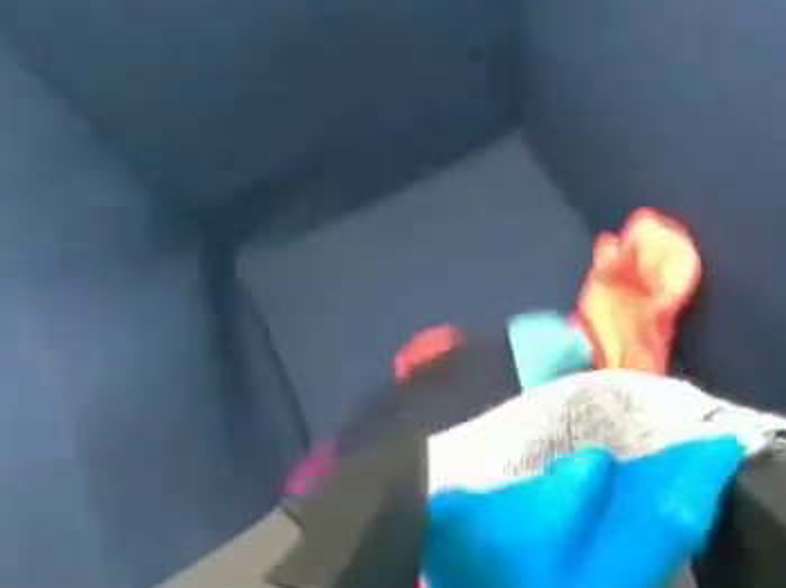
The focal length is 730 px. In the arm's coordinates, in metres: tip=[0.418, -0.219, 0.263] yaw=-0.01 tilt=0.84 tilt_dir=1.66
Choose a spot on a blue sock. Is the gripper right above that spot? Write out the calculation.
Blue sock: pixel (555, 537)
Where the gripper would land: (558, 453)
Error right in the image: about 0.000 m
Error up in the image: about -0.016 m
Image right, in the arm's axes = (cos(yaw), sin(yaw)) = (cos(-0.01), sin(-0.01)) = (1.000, -0.010)
Image up, in the arm's axes = (-sin(yaw), cos(yaw)) = (0.010, 1.000)
Move = error right * image right + error up * image up = 0.000 * (1.000, -0.010) + (-0.016) * (0.010, 1.000) = (0.000, -0.016) m
Goal = tip + move = (0.418, -0.219) + (0.000, -0.016) = (0.418, -0.235) m
Length of the move = sqrt(0.000^2 + (-0.016)^2) = 0.016 m
Lined up (within 0.02 m)? 0.016 < 0.02, so yes
